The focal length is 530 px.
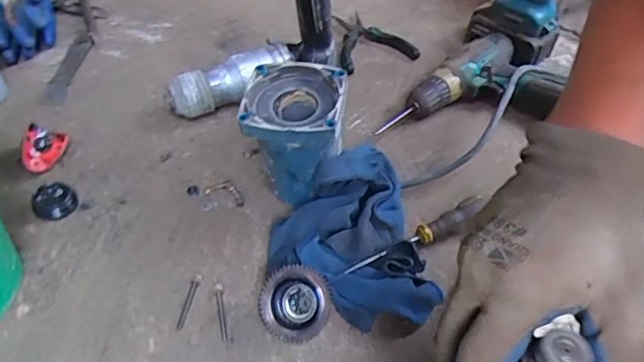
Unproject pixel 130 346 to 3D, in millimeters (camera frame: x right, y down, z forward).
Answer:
(-166, 144, 458)

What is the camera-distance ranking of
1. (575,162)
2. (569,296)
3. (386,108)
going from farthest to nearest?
1. (386,108)
2. (575,162)
3. (569,296)

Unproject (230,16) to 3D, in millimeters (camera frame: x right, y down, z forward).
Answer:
(-143, -257, 825)

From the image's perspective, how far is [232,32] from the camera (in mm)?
796

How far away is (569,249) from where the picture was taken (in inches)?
9.35

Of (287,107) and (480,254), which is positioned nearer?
(480,254)

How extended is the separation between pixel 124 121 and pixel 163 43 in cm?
16.9

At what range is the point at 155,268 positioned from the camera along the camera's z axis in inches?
20.13

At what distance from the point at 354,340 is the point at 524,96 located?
0.384 metres

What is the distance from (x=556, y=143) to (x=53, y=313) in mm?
440

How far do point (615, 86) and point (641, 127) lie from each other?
0.025 meters

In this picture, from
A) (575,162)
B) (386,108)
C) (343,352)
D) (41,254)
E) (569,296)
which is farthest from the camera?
(386,108)

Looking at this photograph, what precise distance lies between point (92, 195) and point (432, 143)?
394mm

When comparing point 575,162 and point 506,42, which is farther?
point 506,42

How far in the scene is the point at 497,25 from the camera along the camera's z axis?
0.736 metres

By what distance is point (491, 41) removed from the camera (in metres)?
0.706

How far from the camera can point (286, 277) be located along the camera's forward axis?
1.523 ft

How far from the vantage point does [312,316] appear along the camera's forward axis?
0.458 m

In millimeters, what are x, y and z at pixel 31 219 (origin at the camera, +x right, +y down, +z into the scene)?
(-297, 39, 540)

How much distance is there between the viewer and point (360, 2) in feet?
2.771

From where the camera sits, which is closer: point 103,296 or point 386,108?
point 103,296

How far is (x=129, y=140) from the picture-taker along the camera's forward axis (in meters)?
0.633

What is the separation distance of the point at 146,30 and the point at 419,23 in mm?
419
